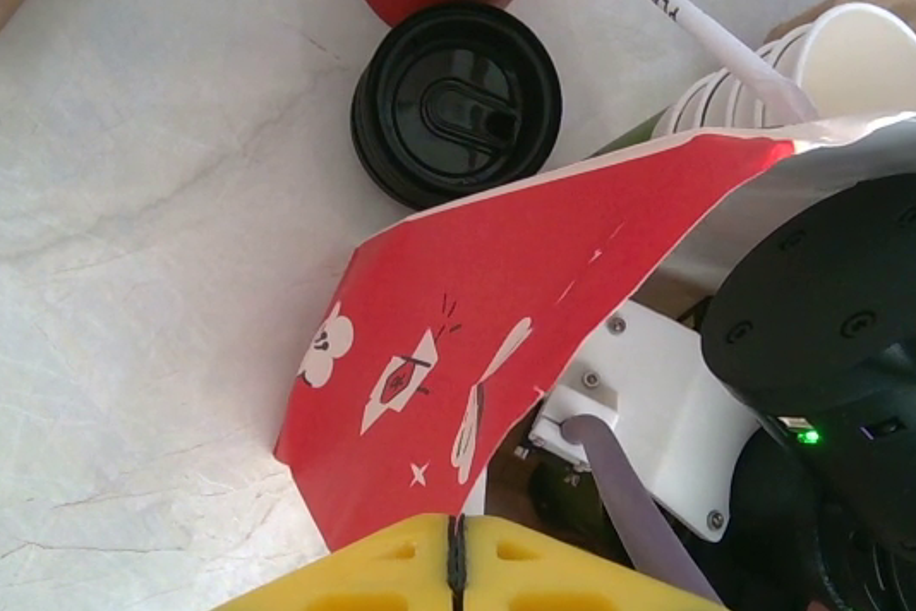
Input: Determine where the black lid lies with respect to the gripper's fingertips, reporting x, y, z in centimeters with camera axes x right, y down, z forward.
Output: (0.1, -12.5, 22.4)
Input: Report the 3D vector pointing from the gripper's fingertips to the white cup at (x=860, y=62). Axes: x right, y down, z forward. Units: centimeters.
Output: (15.7, -12.6, 16.5)
